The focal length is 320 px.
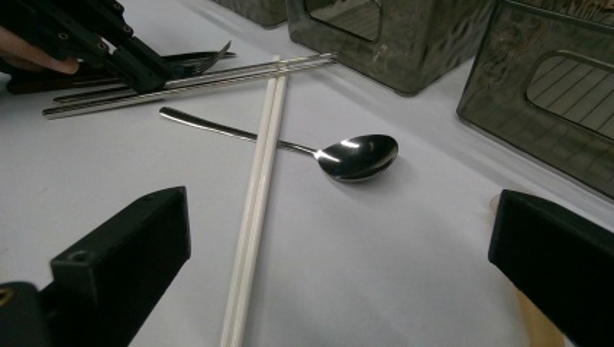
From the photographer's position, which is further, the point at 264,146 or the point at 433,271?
the point at 264,146

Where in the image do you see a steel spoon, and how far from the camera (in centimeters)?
(358, 155), 17.8 centimeters

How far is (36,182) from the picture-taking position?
209 mm

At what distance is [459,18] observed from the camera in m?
0.216

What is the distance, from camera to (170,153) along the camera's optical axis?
0.216 m

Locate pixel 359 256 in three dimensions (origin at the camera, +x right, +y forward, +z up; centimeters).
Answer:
(2.6, 15.4, -4.1)

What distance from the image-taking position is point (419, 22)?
19.6cm

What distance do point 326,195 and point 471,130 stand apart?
0.108 meters

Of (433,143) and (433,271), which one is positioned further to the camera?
(433,143)

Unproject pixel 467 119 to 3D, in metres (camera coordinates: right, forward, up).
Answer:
(0.106, 0.208, 0.036)

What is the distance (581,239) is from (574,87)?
0.747 ft

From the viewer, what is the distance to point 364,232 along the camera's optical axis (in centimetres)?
16.2

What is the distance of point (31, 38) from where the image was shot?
0.210 m

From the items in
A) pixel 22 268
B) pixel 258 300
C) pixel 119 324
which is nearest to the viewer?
pixel 119 324

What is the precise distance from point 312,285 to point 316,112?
130 millimetres

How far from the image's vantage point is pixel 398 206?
0.172 meters

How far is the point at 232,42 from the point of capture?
32.0 cm

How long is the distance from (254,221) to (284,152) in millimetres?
55
